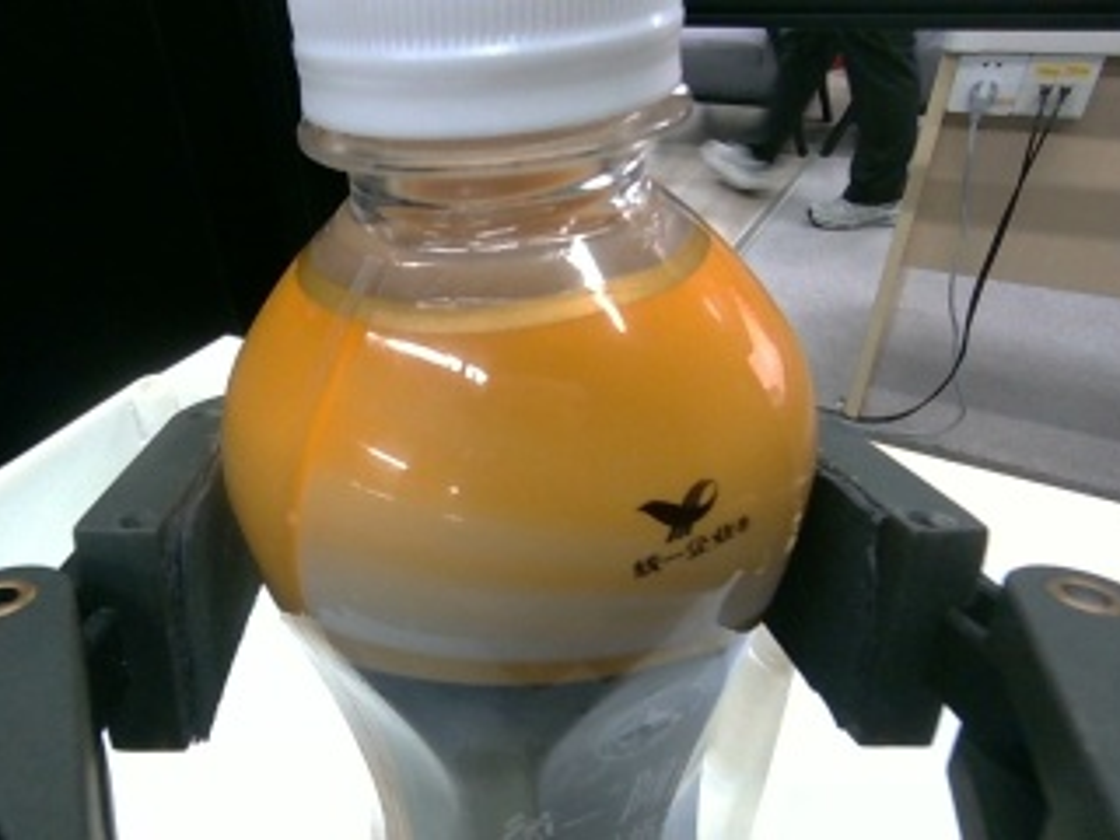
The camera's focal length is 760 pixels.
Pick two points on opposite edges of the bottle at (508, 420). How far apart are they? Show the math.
Actual size ≈ 5.7 cm
Edges: (225, 420), (813, 420)
Size in pixels = 813 − 225 = 588 px
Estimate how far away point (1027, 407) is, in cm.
153.1
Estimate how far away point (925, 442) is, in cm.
147.5
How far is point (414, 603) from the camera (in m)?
0.063
